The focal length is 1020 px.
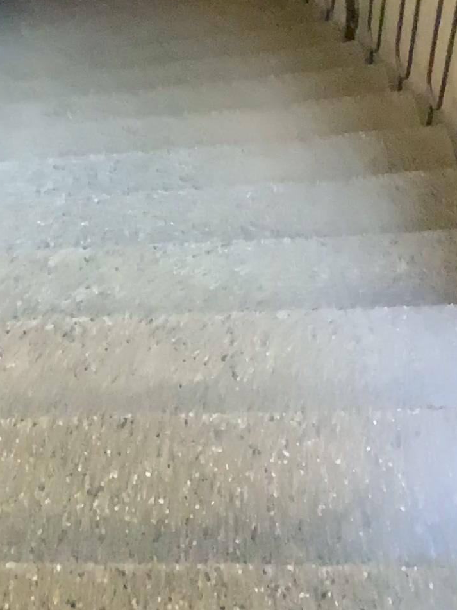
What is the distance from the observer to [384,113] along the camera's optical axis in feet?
10.6

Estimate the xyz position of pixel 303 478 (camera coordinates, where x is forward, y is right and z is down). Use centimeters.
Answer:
(163, 11, 27)

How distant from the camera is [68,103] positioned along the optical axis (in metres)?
3.47

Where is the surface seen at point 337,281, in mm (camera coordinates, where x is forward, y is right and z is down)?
(2228, 233, -51)

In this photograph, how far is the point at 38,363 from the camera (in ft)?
6.48

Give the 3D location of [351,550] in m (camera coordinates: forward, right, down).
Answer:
(1.55, 0.18, 0.35)

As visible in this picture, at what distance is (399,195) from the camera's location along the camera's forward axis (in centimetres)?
264

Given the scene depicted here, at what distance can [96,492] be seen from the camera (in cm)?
162

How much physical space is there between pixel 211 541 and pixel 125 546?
0.13m

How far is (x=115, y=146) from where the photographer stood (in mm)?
3050

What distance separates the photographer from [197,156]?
116 inches

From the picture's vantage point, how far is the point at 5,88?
12.0 feet

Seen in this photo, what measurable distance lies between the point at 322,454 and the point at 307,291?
1.94 feet

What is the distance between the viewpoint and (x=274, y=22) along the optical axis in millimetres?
4431
